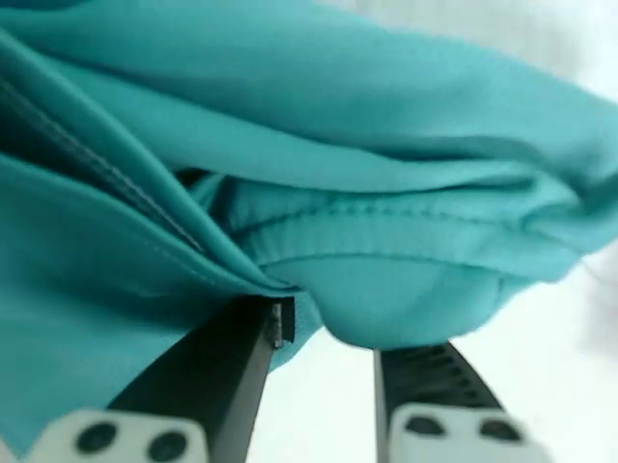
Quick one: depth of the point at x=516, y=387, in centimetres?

The camera's distance to the point at x=516, y=387 comes out to 12.9 cm.

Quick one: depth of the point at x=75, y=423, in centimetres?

The camera's distance to the point at x=75, y=423 comes out to 7.2 cm.

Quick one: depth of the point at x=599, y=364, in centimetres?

The camera's distance to the point at x=599, y=364 comes out to 12.2 cm.

